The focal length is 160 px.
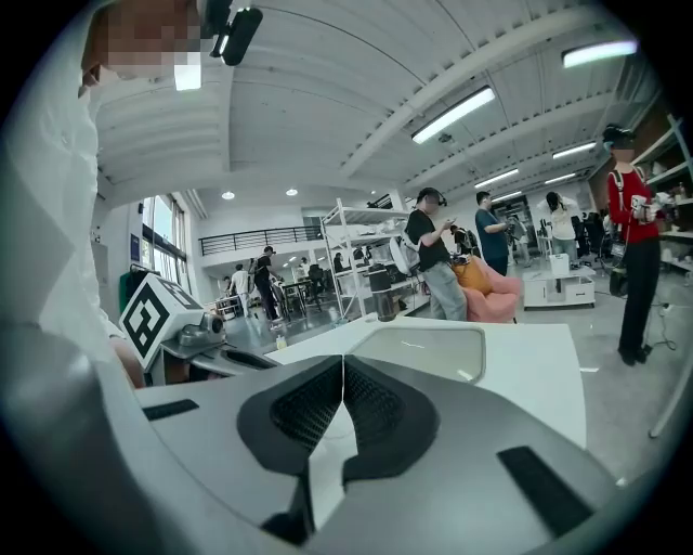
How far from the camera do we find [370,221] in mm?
3071

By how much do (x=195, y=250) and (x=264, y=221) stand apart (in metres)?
3.33

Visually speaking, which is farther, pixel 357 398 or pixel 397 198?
pixel 397 198

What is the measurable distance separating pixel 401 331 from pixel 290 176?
109.05 inches

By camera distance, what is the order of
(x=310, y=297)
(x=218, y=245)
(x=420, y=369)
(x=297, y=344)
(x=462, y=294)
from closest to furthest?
1. (x=420, y=369)
2. (x=297, y=344)
3. (x=462, y=294)
4. (x=310, y=297)
5. (x=218, y=245)

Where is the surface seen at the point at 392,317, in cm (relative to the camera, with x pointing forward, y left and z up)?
(70.3, -21.0, -18.9)

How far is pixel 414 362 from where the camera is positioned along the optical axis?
36.3cm

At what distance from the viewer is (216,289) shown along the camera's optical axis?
22.377ft

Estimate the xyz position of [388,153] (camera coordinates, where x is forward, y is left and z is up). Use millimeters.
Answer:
(2587, -796, 2257)

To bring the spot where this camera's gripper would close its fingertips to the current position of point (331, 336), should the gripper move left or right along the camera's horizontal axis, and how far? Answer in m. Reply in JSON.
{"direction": "left", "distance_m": 0.051}

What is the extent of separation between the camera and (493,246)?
1.83 m

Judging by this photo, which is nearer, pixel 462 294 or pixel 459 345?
pixel 459 345

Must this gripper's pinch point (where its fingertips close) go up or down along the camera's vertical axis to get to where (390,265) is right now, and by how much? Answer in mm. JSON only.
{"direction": "up", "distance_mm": 222}

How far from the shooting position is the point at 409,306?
8.956 ft

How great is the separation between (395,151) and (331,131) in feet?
4.38

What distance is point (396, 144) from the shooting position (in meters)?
2.36

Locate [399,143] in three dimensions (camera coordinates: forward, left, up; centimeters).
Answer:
(233.5, -93.7, 229.0)

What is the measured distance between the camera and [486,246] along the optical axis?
1.92 metres

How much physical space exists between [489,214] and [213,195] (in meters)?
8.73

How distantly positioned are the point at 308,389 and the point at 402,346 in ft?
1.50

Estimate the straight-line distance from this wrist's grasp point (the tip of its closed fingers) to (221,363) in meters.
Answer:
0.12

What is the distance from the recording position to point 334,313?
3.26 m

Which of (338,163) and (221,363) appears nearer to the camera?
(221,363)

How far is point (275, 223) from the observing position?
7227 millimetres

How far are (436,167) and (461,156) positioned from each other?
2.064ft

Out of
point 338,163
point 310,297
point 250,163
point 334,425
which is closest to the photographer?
point 334,425

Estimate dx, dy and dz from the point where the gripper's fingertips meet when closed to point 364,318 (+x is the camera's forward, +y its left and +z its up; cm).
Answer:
(72.6, -10.6, -17.3)
